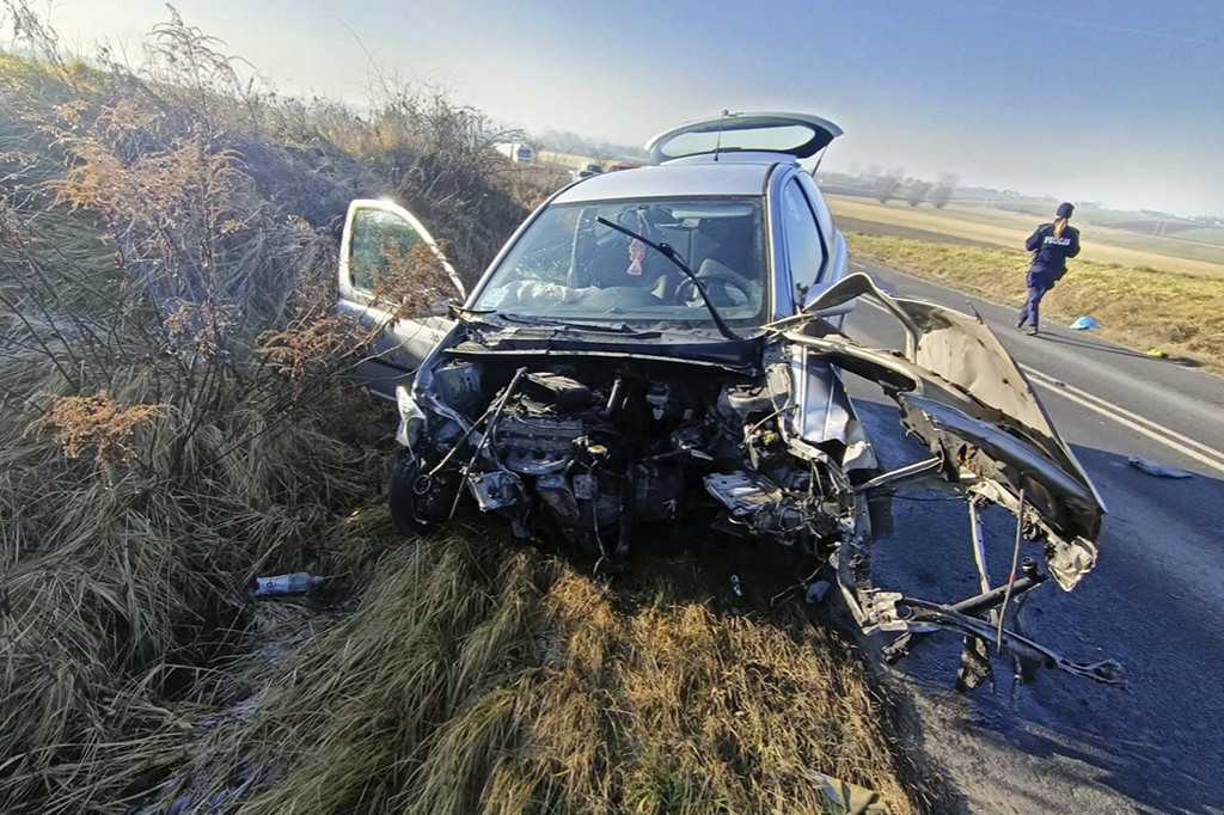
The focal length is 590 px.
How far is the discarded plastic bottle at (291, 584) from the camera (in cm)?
288.7
